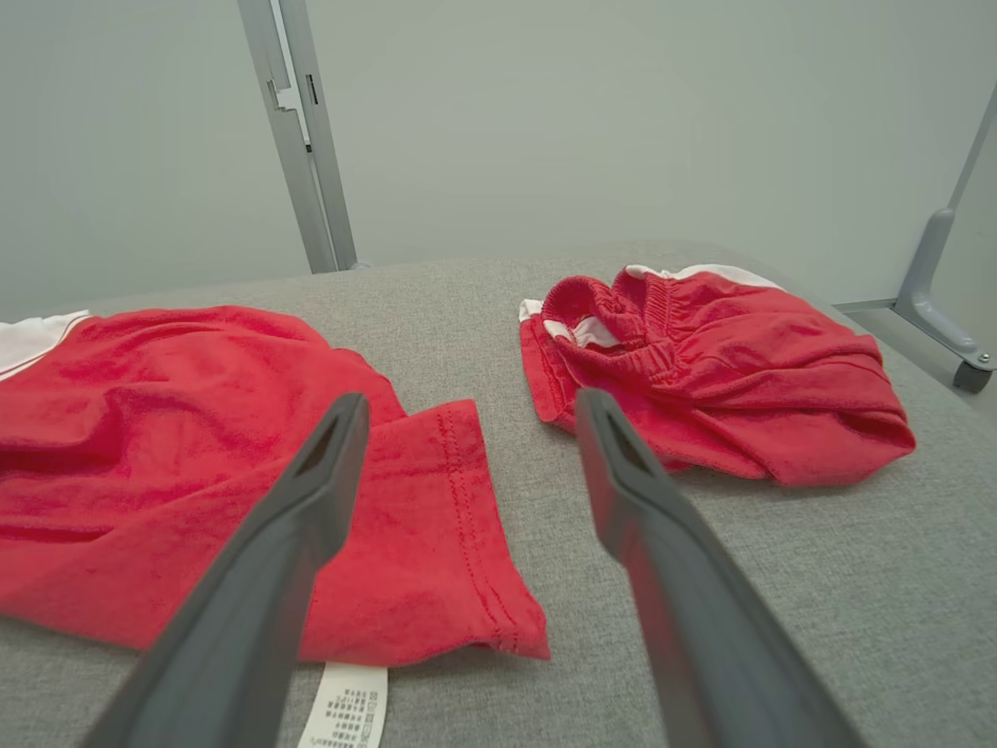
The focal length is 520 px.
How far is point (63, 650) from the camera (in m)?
0.194
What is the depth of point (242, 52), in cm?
63.8
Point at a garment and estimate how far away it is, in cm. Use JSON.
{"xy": [751, 387], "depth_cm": 23.4}
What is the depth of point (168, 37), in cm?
62.2
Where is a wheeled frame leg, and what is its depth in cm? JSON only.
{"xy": [915, 307], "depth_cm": 88.0}
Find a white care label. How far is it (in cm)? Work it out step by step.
Position in the image: (347, 714)
Opposite edges: (313, 704), (384, 712)
Span in the image = √((384 - 313)² + (712 - 704)²) = 71 px
True span ≈ 2.5 cm
Depth = focal length × true span / span in the image = 520 × 2.5 / 71 = 18.3 cm
